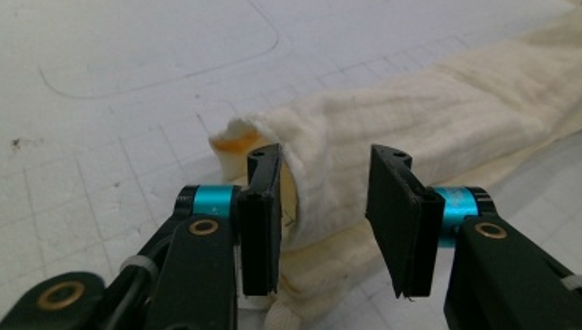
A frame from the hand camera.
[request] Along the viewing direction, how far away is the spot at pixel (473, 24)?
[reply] It's about 11.4 in away.
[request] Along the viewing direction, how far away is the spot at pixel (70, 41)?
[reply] It's about 7.8 in away.
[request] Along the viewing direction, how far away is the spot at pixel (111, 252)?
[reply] It's about 5.1 in away.
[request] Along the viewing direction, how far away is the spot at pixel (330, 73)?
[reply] It's about 8.5 in away.
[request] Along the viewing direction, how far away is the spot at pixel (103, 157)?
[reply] It's about 6.0 in away.
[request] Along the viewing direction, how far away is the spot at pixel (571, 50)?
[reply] It's about 8.4 in away.
